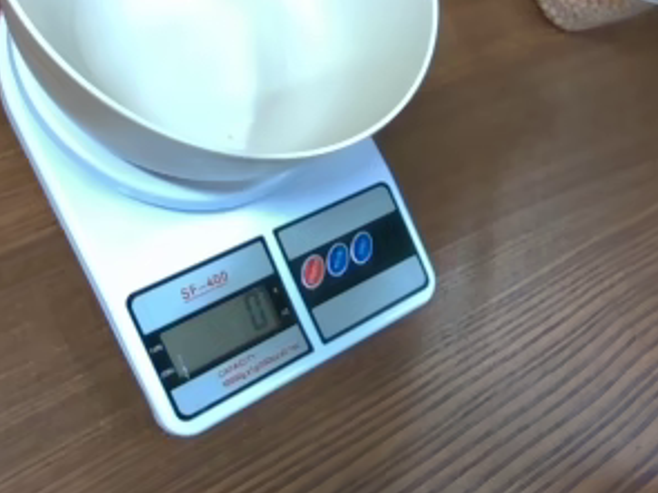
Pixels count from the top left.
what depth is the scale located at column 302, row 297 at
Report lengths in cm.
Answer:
31.7 centimetres
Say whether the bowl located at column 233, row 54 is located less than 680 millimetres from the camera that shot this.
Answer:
Yes
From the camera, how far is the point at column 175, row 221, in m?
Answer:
0.295 metres
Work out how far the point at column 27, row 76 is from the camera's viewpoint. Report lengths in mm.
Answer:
272 millimetres
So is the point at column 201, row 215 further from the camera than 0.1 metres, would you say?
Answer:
Yes
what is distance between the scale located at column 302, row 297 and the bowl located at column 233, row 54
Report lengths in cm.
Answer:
11.0 centimetres
